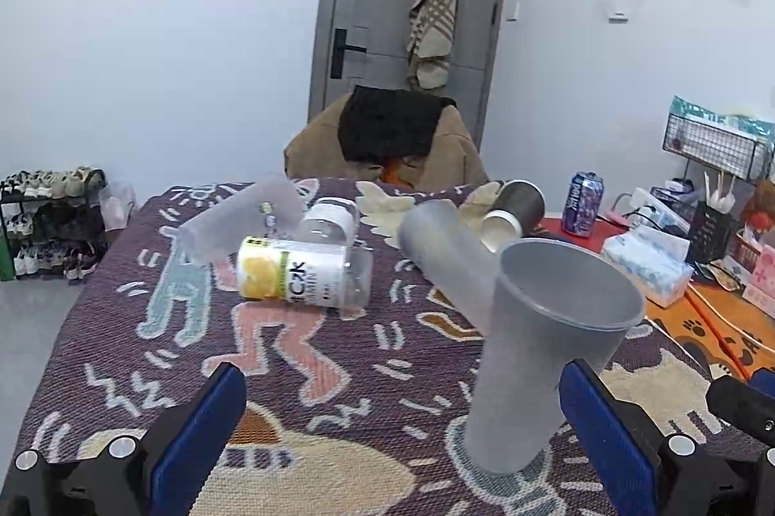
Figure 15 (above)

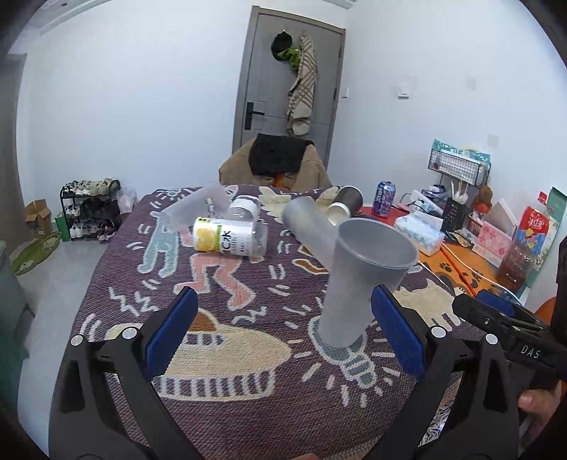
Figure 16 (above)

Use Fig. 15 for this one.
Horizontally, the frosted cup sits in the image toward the right.
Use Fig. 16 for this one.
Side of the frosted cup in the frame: right.
